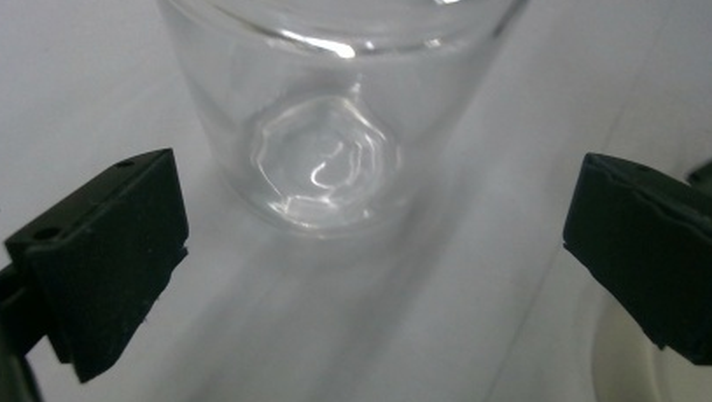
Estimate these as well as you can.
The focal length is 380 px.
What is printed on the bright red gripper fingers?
The gripper fingers are black, not red, and no print is visible.
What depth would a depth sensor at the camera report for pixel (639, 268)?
6.8 centimeters, roughly.
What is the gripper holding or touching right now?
The gripper isn't holding or touching anything.
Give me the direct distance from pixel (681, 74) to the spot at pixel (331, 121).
It comes to 20.7 centimeters.
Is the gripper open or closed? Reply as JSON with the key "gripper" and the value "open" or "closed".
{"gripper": "open"}
